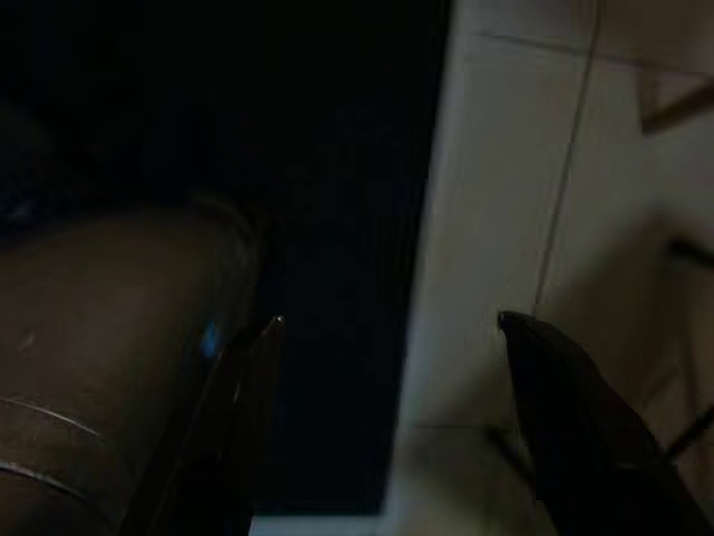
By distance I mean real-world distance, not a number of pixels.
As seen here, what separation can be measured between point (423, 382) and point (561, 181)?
1.133 ft

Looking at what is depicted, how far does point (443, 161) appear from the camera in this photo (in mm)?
588

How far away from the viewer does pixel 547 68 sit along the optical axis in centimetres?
59.0

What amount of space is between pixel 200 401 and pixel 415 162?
53.9cm

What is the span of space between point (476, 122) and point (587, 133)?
0.163 metres

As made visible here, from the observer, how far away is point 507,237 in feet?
2.062

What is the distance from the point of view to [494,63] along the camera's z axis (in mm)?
576

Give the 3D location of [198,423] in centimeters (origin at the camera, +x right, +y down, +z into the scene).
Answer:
(-2.5, 2.5, 7.0)

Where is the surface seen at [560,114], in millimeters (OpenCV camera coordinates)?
(273, -199, 605)

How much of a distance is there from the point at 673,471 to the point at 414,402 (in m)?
0.633

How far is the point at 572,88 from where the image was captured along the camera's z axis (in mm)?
601

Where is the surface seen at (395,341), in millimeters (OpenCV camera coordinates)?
(53, 109, 632)

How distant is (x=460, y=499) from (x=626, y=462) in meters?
0.787

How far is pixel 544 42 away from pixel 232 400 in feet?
2.135

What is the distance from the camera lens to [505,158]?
1.980ft

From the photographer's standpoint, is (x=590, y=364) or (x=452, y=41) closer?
(x=590, y=364)

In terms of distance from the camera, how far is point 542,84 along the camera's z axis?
59.2 cm

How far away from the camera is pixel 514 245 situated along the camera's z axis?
0.634 meters

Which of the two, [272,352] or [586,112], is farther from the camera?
[586,112]

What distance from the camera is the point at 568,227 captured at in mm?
649

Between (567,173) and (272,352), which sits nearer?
(272,352)
